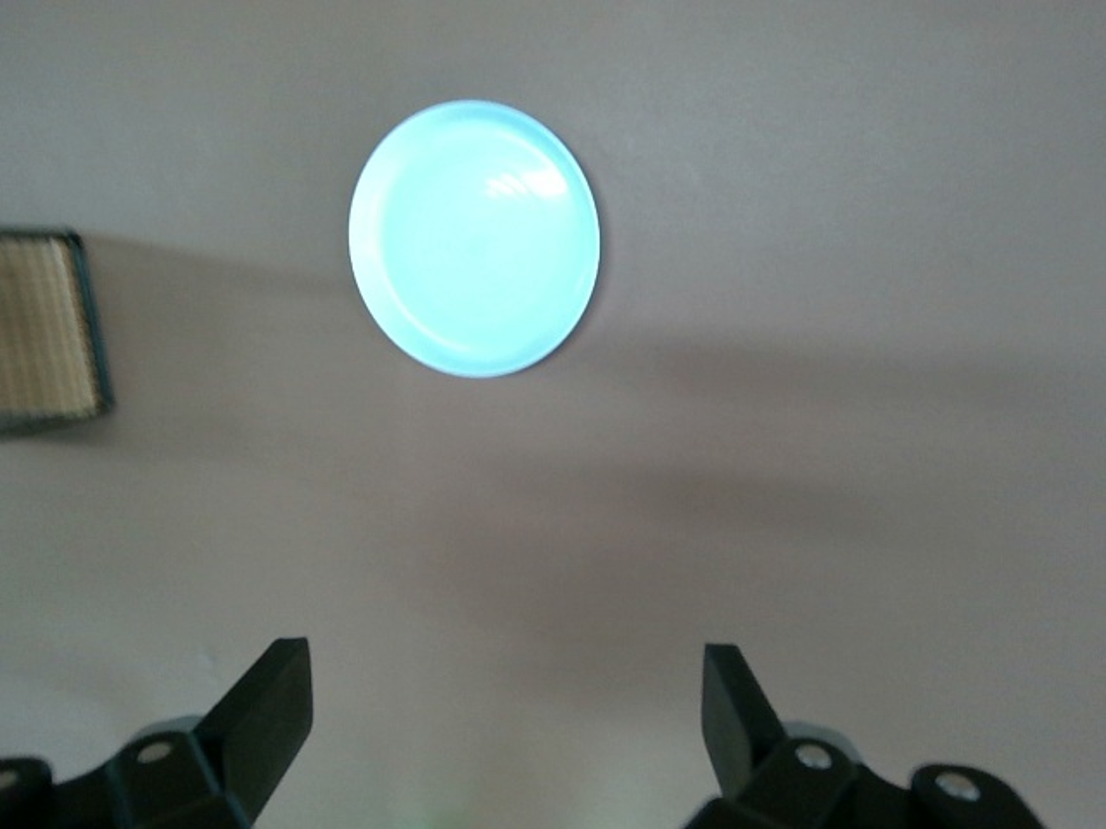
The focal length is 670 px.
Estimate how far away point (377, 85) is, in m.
0.471
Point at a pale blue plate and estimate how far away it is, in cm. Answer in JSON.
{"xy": [474, 223], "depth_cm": 47.4}
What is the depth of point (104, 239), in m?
0.561
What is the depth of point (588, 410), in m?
0.491
